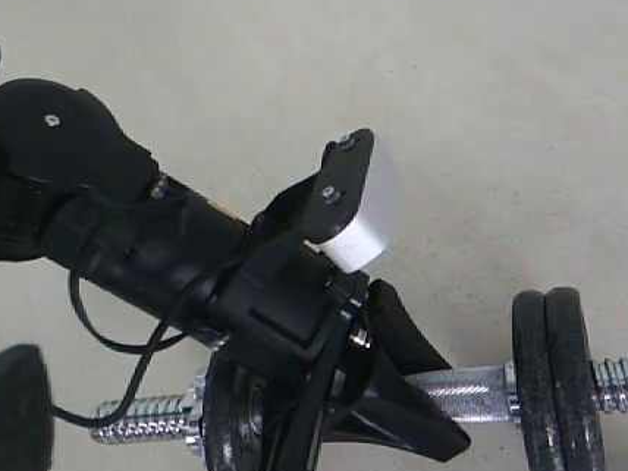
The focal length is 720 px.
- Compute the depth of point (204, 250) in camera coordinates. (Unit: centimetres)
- About 29.6 cm from the camera.
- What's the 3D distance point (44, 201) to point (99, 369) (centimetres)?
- 23.5 cm or so.
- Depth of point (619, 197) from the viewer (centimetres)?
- Point (619, 197) sits about 41.0 cm away.
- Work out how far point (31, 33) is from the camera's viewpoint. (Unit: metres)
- Around 0.723 m.
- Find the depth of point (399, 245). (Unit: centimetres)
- 45.1 cm or so.
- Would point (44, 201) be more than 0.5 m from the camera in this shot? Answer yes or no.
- No
